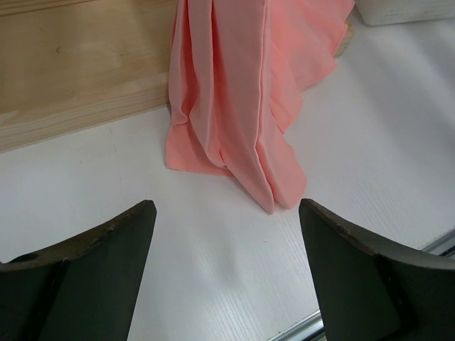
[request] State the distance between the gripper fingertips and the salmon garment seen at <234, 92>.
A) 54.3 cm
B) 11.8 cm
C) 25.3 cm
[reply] B) 11.8 cm
